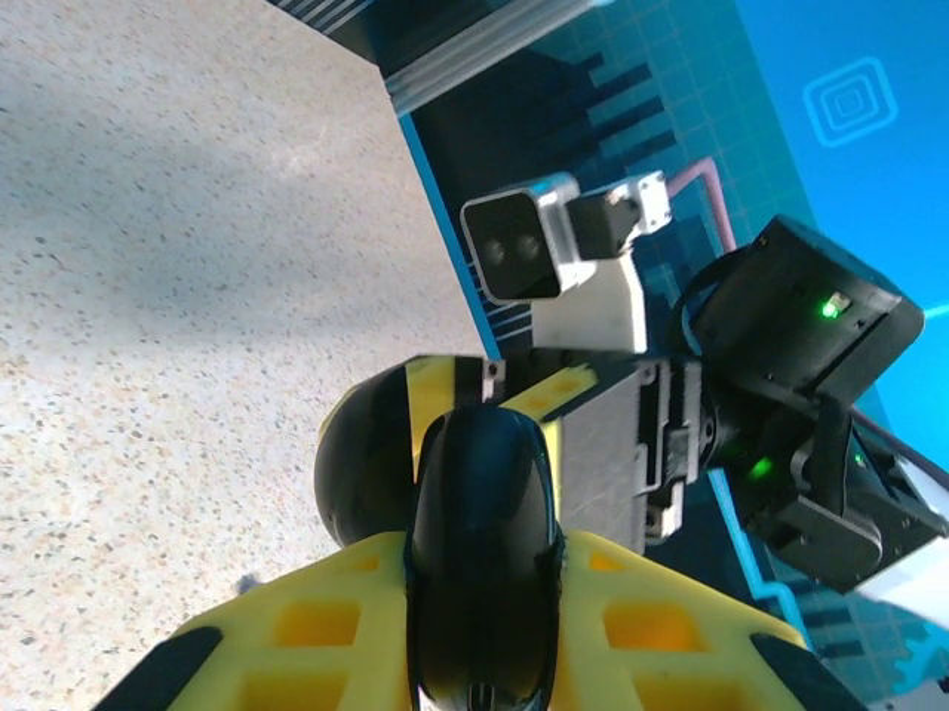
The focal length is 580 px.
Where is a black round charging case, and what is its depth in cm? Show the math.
Position in the image: (482, 519)
Endpoints: (405, 557), (561, 557)
Size in the image = 561 - 405 = 156 px
Real size ≈ 2.1 cm
Distance from the camera = focal length × real size / size in the image = 580 × 2.1 / 156 = 7.8 cm
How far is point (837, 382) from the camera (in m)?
0.235
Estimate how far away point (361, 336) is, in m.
0.500
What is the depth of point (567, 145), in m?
0.738
